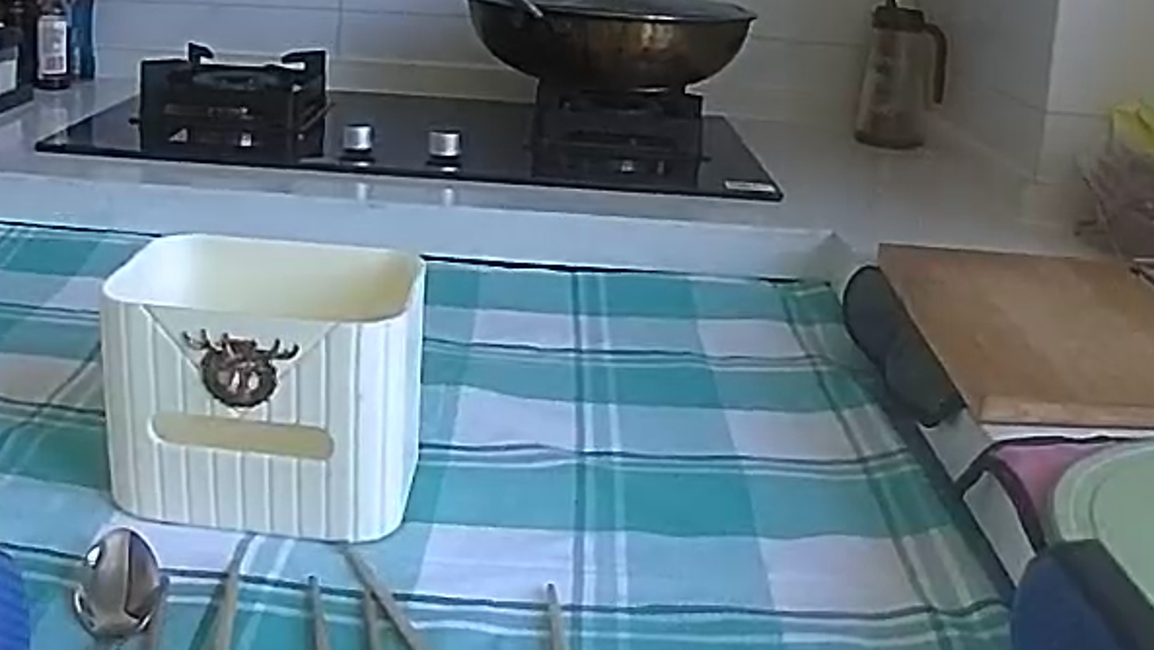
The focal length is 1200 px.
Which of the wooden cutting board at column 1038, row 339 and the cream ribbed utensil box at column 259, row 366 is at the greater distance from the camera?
The wooden cutting board.
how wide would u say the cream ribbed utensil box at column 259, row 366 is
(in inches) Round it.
6 in.
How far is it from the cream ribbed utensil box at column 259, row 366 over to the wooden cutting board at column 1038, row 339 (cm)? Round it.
49 cm.
